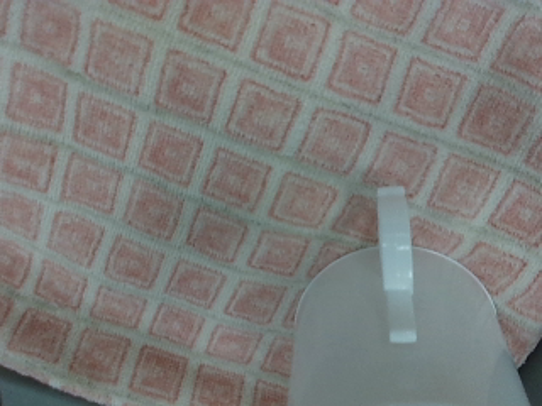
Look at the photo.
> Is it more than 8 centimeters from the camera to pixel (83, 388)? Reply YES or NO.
YES
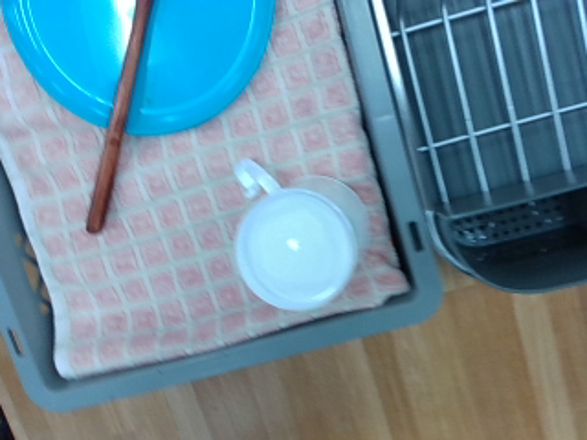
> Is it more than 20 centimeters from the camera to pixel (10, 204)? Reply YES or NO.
YES
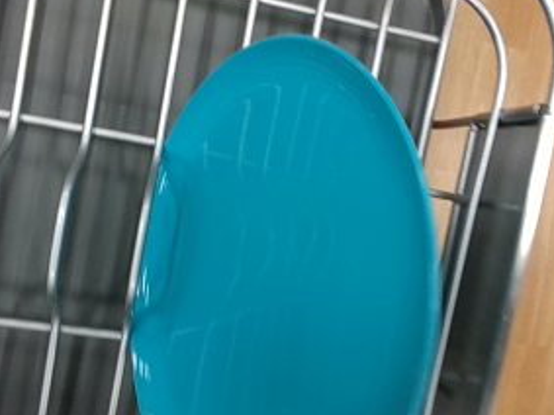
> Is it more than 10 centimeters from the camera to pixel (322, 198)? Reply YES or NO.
YES
